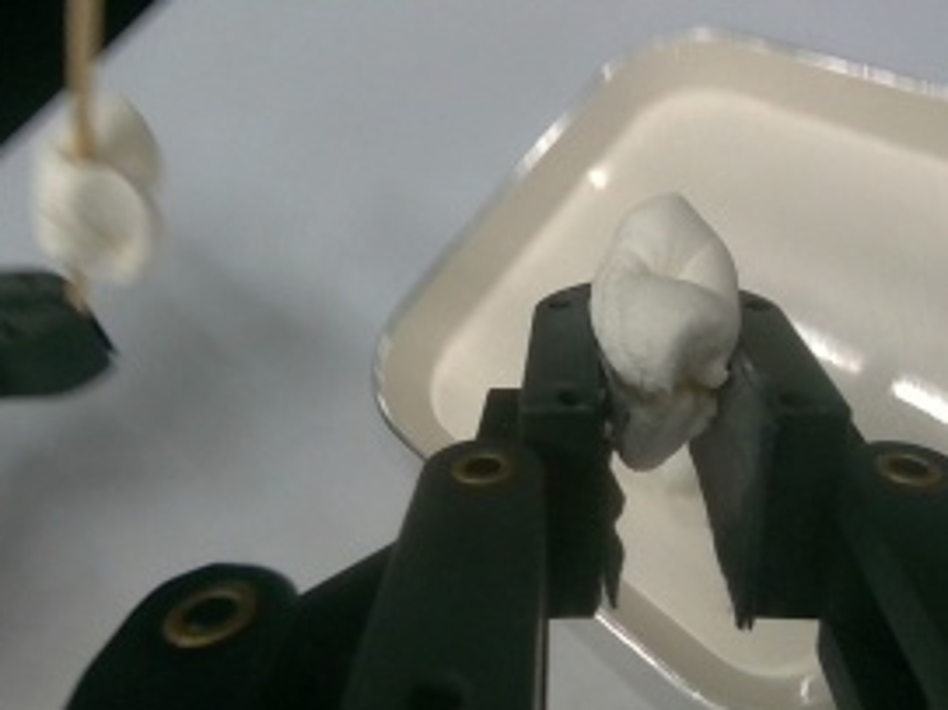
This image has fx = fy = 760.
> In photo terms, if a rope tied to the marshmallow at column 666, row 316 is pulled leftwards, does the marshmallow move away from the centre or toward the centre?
Toward the centre.
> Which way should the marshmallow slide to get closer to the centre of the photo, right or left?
Left.
